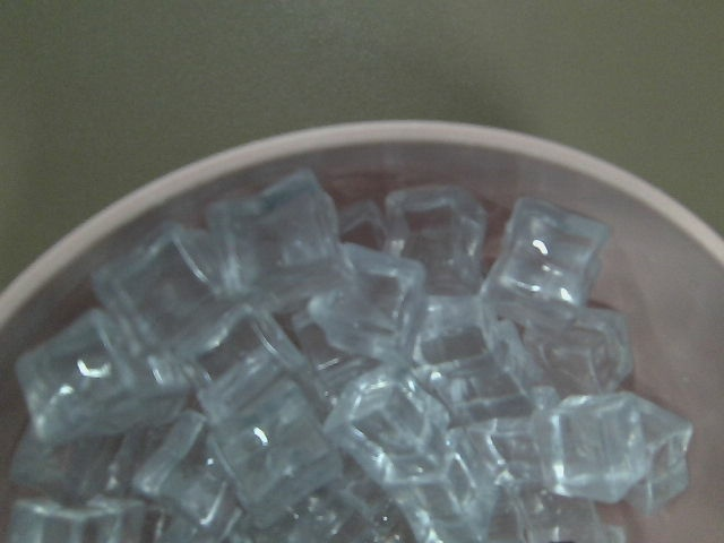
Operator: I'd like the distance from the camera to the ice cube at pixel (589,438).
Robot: roughly 14.1 centimeters
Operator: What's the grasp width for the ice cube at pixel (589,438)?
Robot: roughly 2.8 centimeters
